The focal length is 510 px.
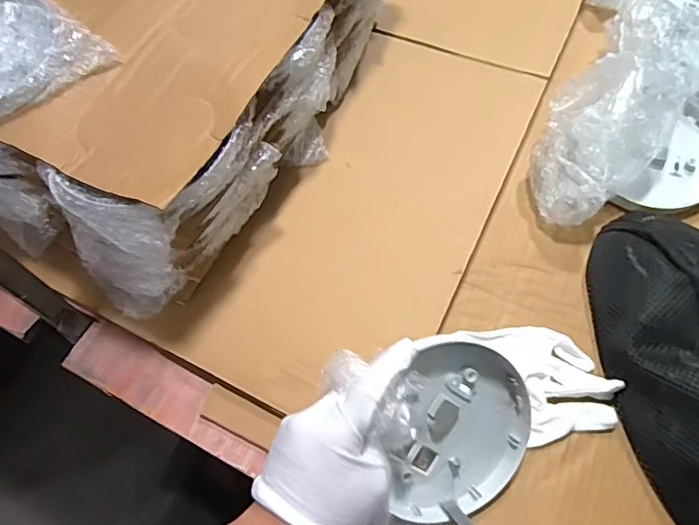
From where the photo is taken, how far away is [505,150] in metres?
0.529

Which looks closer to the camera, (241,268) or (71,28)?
(71,28)

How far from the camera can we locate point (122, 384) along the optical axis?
0.419 meters

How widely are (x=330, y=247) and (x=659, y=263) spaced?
0.272m

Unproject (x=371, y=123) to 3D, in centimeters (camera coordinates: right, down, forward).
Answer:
(2.1, -14.5, 53.9)

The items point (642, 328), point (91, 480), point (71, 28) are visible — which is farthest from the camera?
point (91, 480)

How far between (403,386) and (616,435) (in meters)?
0.204

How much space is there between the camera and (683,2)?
629 mm

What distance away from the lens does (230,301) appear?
44.1 centimetres

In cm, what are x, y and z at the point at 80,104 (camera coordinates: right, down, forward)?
(-20.5, -11.9, 37.1)

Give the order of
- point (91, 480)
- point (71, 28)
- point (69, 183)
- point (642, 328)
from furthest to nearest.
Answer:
point (91, 480) > point (642, 328) > point (71, 28) > point (69, 183)

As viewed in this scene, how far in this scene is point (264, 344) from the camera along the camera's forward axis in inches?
16.77

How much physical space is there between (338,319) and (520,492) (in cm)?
19.3

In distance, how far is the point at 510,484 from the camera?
40.6 cm

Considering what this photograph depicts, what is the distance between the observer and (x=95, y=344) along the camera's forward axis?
1.421ft

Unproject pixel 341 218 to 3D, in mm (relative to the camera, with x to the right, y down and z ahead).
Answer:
(-10, -41, 486)

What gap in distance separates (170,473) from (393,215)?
35.8 centimetres

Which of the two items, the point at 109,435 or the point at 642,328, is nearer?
the point at 642,328

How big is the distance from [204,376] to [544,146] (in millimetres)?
369

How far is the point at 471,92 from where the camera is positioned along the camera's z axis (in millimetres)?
568

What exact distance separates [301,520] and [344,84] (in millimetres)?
405

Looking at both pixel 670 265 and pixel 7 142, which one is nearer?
pixel 7 142

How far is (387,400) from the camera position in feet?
1.092
